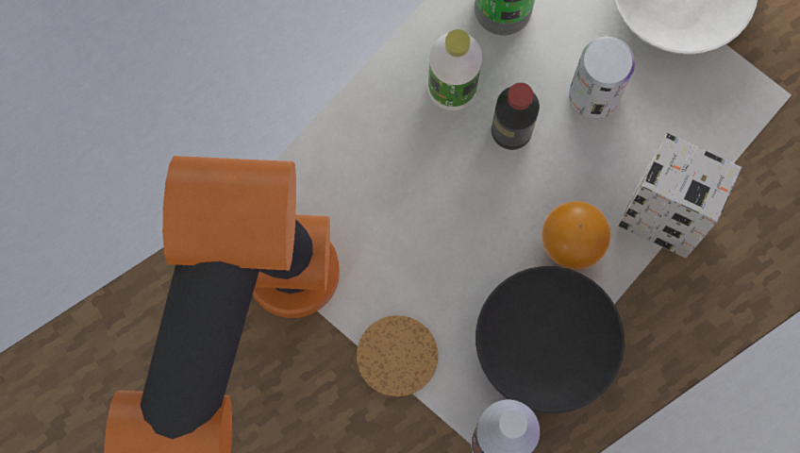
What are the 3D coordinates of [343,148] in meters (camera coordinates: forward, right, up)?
(1.805, -0.071, 0.099)

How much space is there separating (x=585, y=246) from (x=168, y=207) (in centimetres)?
73.3

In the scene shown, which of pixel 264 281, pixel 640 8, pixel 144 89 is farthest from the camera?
pixel 144 89

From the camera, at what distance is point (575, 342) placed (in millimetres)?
1739

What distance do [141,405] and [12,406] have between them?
592 mm

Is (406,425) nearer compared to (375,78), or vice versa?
(406,425)

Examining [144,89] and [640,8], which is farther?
[144,89]

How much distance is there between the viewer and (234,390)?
172.7cm

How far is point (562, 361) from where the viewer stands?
5.684ft

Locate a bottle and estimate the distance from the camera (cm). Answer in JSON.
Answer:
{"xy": [454, 70], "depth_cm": 170.2}

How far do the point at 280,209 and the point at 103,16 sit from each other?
6.146 ft

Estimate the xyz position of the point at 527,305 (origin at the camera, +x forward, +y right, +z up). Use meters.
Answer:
(1.747, 0.157, -0.097)

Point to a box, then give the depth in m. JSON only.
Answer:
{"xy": [679, 195], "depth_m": 1.606}

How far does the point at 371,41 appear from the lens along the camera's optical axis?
2.83 metres

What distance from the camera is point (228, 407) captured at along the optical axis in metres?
1.23

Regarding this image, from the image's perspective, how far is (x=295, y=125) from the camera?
109.74 inches

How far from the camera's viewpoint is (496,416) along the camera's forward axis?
1.55 meters

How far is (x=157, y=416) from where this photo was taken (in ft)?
3.85

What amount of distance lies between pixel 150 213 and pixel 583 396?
127.6 centimetres
